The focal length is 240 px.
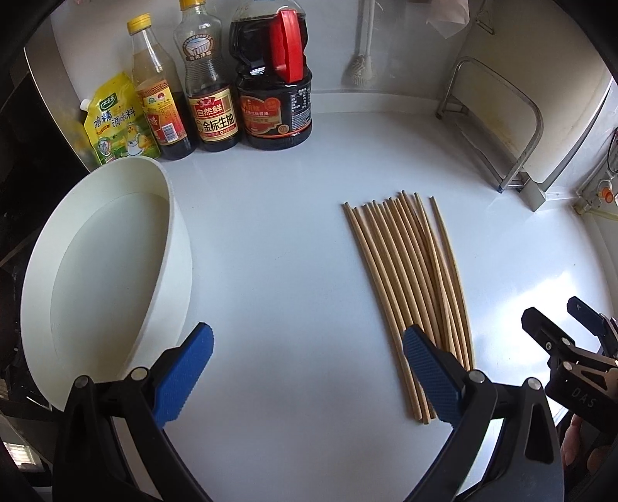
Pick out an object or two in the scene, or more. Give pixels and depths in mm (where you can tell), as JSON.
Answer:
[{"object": "white round basin", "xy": [170, 247], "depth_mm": 149}, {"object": "yellow pouch", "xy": [116, 120]}, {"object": "white worktop", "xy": [278, 270], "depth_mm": 230}]

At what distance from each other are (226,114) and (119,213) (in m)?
0.193

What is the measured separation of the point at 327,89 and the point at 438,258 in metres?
0.320

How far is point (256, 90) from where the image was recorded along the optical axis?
22.2 centimetres

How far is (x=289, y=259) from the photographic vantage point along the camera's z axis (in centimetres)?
23.5

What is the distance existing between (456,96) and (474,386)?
1.602ft

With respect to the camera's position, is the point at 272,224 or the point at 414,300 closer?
the point at 414,300

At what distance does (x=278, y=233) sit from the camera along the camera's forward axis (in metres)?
0.248

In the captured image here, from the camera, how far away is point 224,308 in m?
0.212

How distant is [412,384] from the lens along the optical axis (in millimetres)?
178

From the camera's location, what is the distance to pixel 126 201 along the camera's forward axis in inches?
9.43

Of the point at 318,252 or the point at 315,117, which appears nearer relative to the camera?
the point at 318,252

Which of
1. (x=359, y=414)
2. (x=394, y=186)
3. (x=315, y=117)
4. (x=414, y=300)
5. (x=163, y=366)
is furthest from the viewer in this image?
(x=315, y=117)

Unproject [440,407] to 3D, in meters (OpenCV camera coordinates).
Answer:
(0.049, 0.055, 0.066)

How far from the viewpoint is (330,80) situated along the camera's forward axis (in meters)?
0.310

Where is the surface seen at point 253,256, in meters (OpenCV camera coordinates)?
(-0.055, -0.004, 0.237)

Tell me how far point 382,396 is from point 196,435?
175mm

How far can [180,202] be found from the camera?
27.0 centimetres
